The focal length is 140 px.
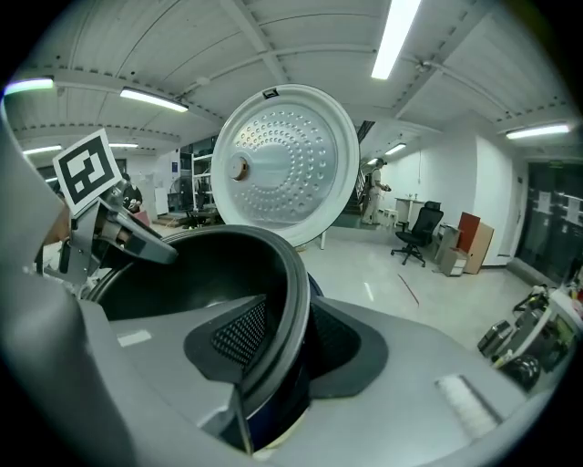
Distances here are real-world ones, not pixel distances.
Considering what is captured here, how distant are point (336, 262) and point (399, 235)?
4.029 ft

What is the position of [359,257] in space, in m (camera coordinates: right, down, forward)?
(1.171, 0.476, 2.145)

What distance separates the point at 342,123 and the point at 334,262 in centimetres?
209.9

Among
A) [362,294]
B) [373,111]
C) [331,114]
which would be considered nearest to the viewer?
[331,114]

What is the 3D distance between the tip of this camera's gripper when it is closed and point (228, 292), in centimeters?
9.3

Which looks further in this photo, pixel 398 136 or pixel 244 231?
pixel 398 136

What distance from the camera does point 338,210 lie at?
0.17 m

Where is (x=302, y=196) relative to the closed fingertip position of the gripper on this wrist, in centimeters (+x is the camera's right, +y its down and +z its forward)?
(2.6, -10.0, 8.8)

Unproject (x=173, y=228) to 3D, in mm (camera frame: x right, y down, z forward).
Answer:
(-3491, -25, 3430)

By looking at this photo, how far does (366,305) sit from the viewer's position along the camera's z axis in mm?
1196

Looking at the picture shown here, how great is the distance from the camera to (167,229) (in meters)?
3.34

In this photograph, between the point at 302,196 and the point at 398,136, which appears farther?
the point at 398,136

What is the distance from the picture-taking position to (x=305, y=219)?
0.20 meters

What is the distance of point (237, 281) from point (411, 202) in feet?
14.09

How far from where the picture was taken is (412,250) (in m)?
2.00

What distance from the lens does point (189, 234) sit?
15.6 centimetres

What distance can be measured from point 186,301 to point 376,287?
185.6 cm

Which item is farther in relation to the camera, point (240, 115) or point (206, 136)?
point (206, 136)

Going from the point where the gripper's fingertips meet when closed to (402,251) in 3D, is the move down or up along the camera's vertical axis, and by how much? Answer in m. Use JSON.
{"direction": "down", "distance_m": 0.358}

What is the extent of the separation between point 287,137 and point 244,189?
0.374 ft

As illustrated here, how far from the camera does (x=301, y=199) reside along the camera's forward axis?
0.646 ft

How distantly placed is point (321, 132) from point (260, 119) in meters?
0.11

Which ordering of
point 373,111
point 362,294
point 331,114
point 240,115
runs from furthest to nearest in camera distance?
point 373,111
point 362,294
point 240,115
point 331,114

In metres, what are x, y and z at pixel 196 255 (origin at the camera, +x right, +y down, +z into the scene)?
(-0.120, 0.034, 0.156)

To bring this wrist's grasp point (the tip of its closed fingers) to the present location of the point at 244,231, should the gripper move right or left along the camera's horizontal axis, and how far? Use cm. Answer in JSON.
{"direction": "left", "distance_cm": 4.3}

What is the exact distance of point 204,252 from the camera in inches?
6.19

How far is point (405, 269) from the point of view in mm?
1712
